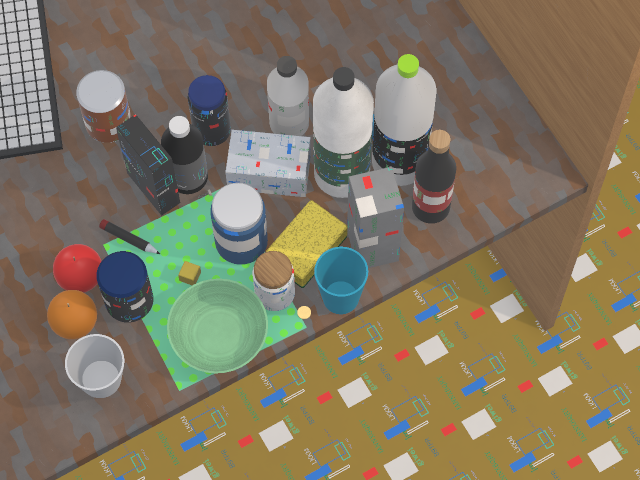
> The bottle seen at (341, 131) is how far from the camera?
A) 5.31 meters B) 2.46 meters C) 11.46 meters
B
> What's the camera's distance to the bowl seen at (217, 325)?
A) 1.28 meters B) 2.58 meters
B
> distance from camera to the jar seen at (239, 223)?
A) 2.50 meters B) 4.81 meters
A
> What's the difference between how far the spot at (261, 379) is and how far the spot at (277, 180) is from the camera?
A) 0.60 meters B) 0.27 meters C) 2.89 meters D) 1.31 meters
A
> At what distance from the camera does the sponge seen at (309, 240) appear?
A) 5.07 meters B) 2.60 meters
B
